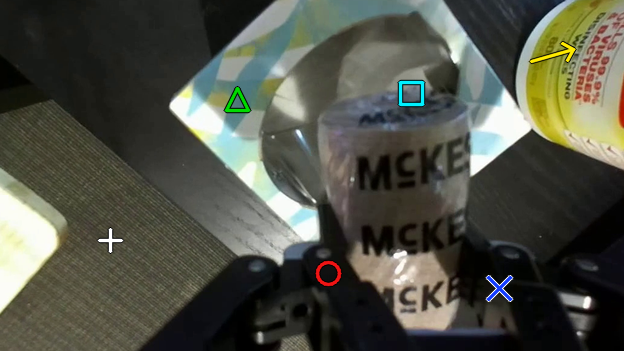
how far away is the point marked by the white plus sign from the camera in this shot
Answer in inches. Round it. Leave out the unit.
46
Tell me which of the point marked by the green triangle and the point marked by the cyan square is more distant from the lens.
point marked by the green triangle
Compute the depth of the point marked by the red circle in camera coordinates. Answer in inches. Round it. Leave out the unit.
5
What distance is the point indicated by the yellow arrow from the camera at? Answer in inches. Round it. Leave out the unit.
10
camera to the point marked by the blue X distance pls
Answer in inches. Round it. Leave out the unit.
4
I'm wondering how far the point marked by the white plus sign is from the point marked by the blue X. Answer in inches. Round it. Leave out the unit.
47
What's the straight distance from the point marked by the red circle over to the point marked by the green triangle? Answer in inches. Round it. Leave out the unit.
4
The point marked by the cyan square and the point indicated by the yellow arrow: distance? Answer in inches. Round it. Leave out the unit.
7
